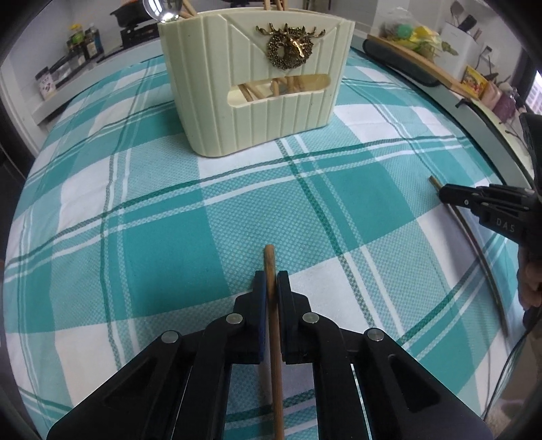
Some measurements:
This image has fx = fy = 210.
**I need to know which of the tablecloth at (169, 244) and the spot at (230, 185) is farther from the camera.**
The spot at (230, 185).

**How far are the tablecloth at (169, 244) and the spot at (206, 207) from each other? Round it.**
Around 4 centimetres.

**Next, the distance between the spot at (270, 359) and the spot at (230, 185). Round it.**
Around 13 centimetres.

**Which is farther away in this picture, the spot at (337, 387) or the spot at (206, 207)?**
The spot at (206, 207).

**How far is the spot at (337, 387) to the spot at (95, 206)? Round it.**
Around 22 centimetres.

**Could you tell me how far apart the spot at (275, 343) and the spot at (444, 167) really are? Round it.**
Around 29 centimetres.

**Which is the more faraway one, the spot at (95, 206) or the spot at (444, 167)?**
The spot at (444, 167).

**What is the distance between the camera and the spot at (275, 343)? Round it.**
Around 10 centimetres.

